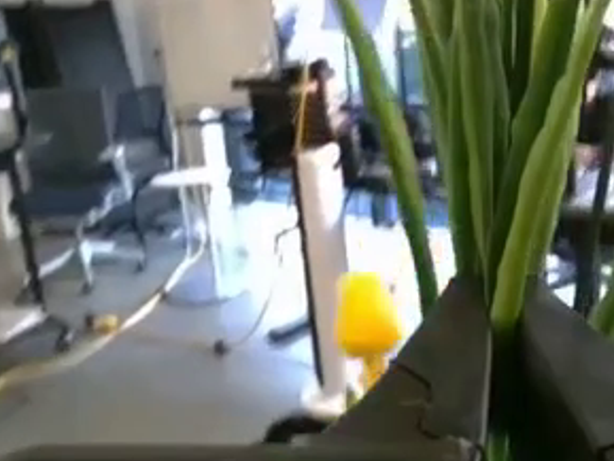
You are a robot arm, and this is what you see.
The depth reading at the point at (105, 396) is 9.9 feet.
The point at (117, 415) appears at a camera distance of 9.4 feet.
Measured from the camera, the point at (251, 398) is 9.3 feet away.
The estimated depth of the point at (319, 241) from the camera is 8.1 feet.
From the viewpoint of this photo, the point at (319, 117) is 8.3 feet away.
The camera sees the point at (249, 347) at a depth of 10.8 feet.
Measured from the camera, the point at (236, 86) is 9.4 feet away.
